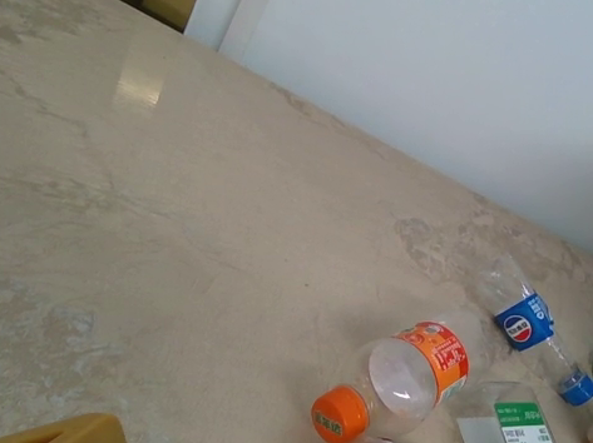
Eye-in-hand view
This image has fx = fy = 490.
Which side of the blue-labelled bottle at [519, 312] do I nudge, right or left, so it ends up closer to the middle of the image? right
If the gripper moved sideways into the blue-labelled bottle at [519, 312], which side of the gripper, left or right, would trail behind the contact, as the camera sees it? left
